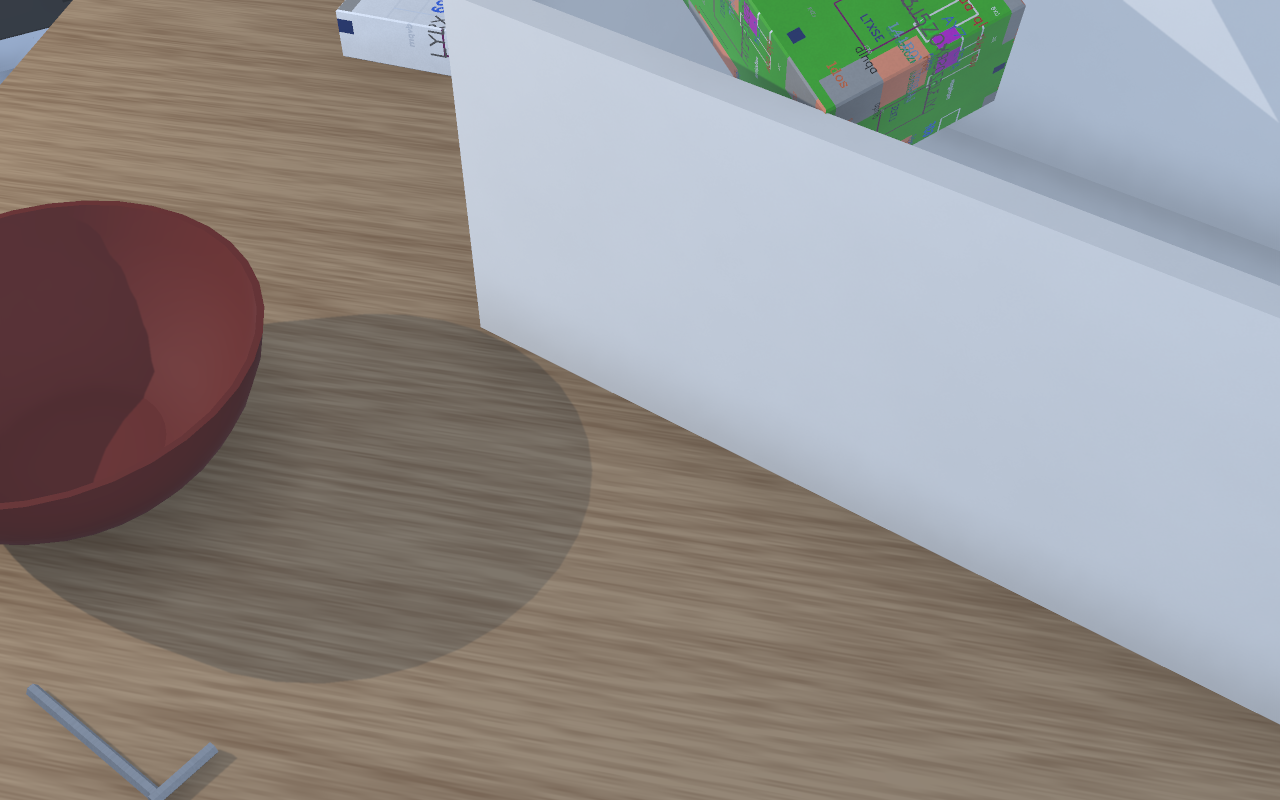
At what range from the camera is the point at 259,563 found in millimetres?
621

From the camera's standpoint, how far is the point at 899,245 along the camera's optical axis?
53.3 centimetres

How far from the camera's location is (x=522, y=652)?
0.590 m

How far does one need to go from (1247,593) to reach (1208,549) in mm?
20

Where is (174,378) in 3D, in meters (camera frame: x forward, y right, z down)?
(0.681, -0.198, -0.009)

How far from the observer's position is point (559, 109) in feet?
1.945

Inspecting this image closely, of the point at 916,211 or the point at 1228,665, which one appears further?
the point at 1228,665

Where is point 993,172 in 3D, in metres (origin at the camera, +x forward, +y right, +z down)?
(0.781, 0.173, -0.111)

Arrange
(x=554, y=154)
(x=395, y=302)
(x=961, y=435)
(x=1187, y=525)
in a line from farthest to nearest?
1. (x=395, y=302)
2. (x=554, y=154)
3. (x=961, y=435)
4. (x=1187, y=525)

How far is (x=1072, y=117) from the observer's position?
76.0 centimetres

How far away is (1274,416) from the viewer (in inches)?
19.04

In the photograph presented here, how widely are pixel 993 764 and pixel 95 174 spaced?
52.0 cm

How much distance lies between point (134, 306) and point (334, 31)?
0.258 meters

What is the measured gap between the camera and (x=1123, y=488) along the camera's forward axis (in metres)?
0.539

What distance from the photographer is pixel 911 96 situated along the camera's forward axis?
560 millimetres

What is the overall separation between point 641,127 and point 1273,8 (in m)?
0.289

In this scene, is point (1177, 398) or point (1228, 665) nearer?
point (1177, 398)
